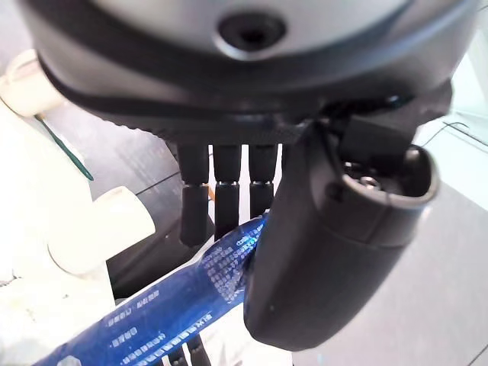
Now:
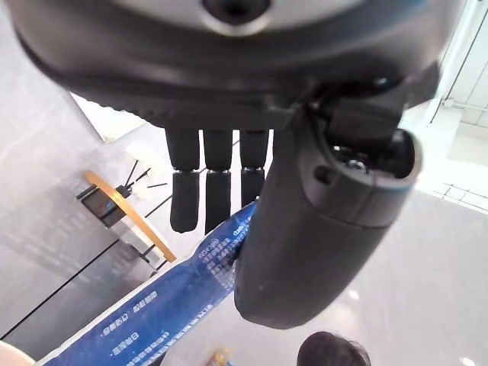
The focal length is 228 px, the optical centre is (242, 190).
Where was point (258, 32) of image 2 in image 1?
moved
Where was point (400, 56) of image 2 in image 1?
on the gripper
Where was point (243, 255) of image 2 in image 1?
on the gripper
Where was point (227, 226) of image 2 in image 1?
on the gripper
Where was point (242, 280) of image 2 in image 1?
on the gripper
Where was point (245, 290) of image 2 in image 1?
on the gripper
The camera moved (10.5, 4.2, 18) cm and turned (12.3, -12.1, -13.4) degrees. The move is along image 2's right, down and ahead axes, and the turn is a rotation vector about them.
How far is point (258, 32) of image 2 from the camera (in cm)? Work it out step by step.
Match in image 1: it moved, so can't triangulate
Depth ≈ 4.0 cm
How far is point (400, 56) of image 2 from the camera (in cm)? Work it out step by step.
Match in image 1: it moves with the camera, so can't triangulate
Depth ≈ 4.3 cm
